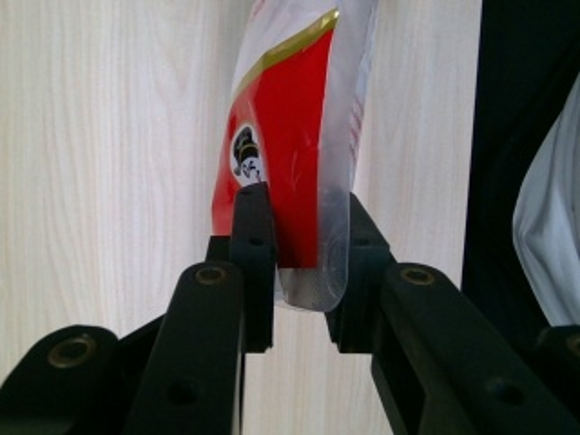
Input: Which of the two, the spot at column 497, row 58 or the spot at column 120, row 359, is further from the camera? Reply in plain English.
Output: For the spot at column 497, row 58 versus the spot at column 120, row 359, the deeper object is the spot at column 497, row 58.
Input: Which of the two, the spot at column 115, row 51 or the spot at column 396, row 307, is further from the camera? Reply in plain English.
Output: For the spot at column 115, row 51 versus the spot at column 396, row 307, the deeper object is the spot at column 115, row 51.
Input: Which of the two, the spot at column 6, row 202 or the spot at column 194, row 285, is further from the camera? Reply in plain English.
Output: For the spot at column 6, row 202 versus the spot at column 194, row 285, the deeper object is the spot at column 6, row 202.
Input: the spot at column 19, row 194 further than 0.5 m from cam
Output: No.
